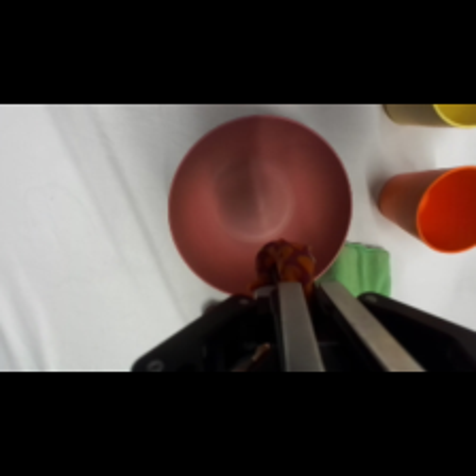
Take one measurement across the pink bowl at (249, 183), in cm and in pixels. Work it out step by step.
Real size ≈ 17.2 cm
Edges: (171, 205), (349, 205)
Size in pixels = 349 - 171 = 178 px
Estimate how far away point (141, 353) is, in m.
0.35
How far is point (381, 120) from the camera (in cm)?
28.2
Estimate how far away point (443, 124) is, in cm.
21.9
